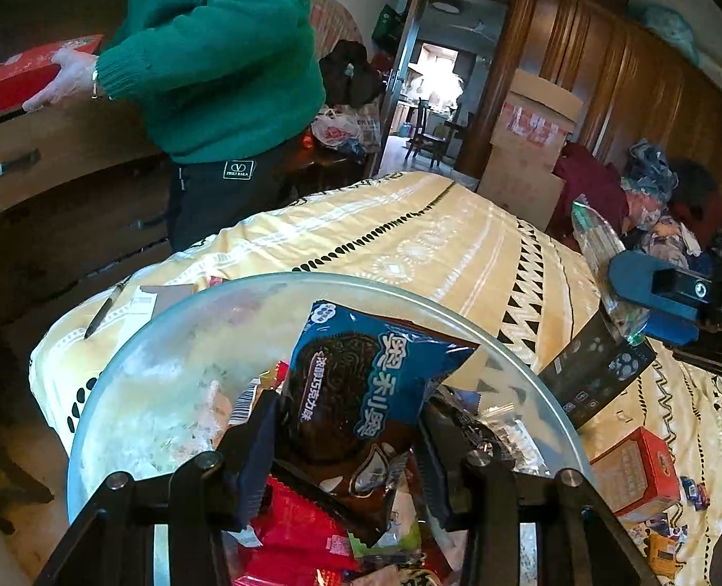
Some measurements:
Operator: How do the point at (419,268) and the point at (496,380) compare, which is closer to the camera?
Robot: The point at (496,380)
Operator: The point at (474,260) and the point at (541,111): how much farther off is the second one?
Robot: 60.7 centimetres
Operator: Who is nearer to the camera, the point at (98,174) or the point at (577,150)?
Robot: The point at (98,174)
Operator: how far away is the point at (571,267) from the camera in this shot
Robot: 95.3 centimetres
Operator: what's the real distance the point at (419,268) to the point at (571,267)
Robot: 73.4 centimetres
Operator: How much distance lies between the point at (98,174) and the point at (541,111), point to point?
Robot: 191.8 centimetres
Operator: Determine the distance from the point at (496,380) to the point at (577,150).
Robot: 194.4 centimetres
